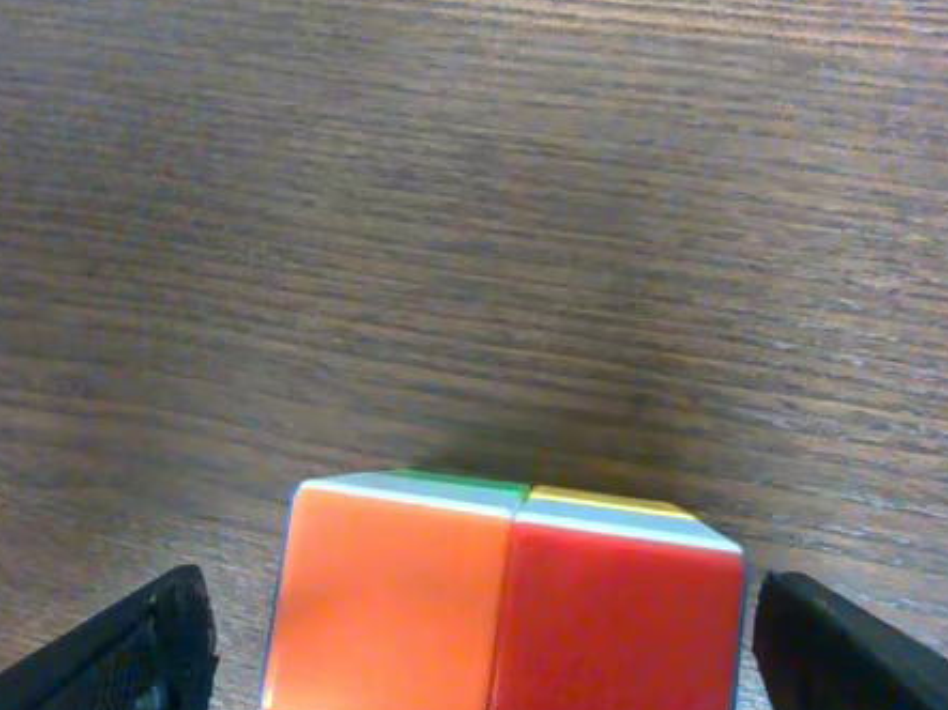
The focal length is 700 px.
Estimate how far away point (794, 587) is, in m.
0.087
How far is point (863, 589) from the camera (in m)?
0.116
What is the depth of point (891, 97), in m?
0.126
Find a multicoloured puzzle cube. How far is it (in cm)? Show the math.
Pixel: (514, 608)
Edges: (277, 604), (741, 604)
Size in the image = 741 − 277 = 464 px
True size ≈ 4.9 cm
Depth = focal length × true size ÷ size in the image = 700 × 4.9 ÷ 464 = 7.4 cm
